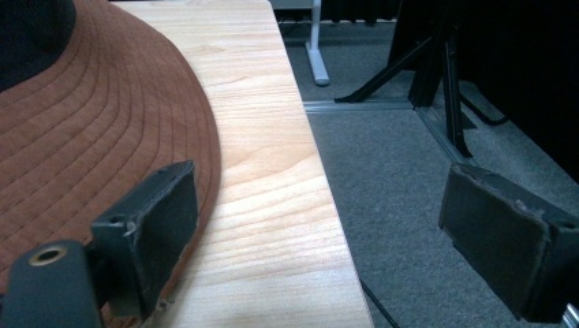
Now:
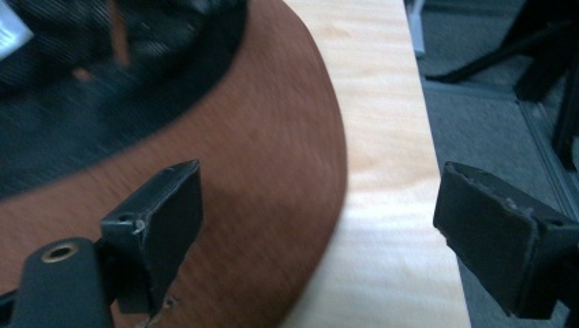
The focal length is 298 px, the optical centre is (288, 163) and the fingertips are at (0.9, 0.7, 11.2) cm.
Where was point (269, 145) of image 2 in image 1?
[111, 147]
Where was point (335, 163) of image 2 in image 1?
[205, 161]
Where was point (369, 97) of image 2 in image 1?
[247, 99]
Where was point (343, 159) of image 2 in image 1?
[216, 156]
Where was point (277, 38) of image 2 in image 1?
[133, 52]
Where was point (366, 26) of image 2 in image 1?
[240, 41]
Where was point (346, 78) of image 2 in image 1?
[221, 85]
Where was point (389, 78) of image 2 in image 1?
[266, 80]
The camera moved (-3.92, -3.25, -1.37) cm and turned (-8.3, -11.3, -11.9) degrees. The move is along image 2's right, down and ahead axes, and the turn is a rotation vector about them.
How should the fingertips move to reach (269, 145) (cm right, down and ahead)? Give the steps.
Same point in image 1: (111, 147)
Lens distortion: small
Without the rotation = (111, 147) rotated by (8.3, 11.3, 11.9) degrees = (190, 78)
Disparity in x = 190 − 269 = -79 px
Pixels from centre = 190 − 288 = -98 px
Depth = (focal length × move right − pixels from centre × move ahead) / disparity = (298 × (-3.92) − (-98) × (-1.37)) / (-79) = (-1168.16 − 134.26) / (-79) = -1302.42 / (-79) = 16.5 cm
Right of the camera = (x − centre x) × depth / focal length = (269 − 288) × 16.5 / 298 = -1.1 cm
Down from the camera = (y − centre y) × depth / focal length = (145 − 163) × 16.5 / 298 = -1.0 cm
From the fingertips = (right, down, depth) − fingertips = (-1.1, -1.0, 16.5) − (0.9, 0.7, 11.2) = (-2.0, -1.7, 5.3) cm
Between the fingers? no
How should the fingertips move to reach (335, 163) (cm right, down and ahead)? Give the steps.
Same point in image 1: (205, 161)
Lens distortion: small
Without the rotation = (205, 161) rotated by (8.3, 11.3, 11.9) degrees = (271, 108)
Disparity in x = 271 − 335 = -64 px
Pixels from centre = 271 − 288 = -17 px
Depth = (focal length × move right − pixels from centre × move ahead) / disparity = (298 × (-3.92) − (-17) × (-1.37)) / (-64) = (-1168.16 − 23.29) / (-64) = -1191.45 / (-64) = 18.6 cm
Right of the camera = (x − centre x) × depth / focal length = (335 − 288) × 18.6 / 298 = 2.9 cm
Down from the camera = (y − centre y) × depth / focal length = (163 − 163) × 18.6 / 298 = 0.0 cm
From the fingertips = (right, down, depth) − fingertips = (2.9, 0.0, 18.6) − (0.9, 0.7, 11.2) = (2.0, -0.7, 7.4) cm
Between the fingers? no
